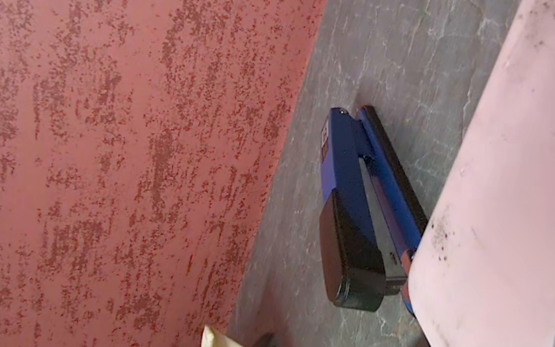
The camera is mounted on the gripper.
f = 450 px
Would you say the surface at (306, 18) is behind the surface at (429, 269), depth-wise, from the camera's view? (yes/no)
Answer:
Yes
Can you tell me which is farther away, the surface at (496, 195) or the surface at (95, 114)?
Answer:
The surface at (95, 114)
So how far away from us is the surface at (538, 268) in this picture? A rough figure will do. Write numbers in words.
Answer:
One hundred forty-eight millimetres
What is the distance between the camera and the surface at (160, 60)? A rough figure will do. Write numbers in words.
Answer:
Four hundred ninety-nine millimetres
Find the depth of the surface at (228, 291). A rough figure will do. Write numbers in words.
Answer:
Seven hundred twenty-nine millimetres
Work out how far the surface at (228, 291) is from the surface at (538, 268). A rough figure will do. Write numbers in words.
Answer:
Six hundred fourteen millimetres
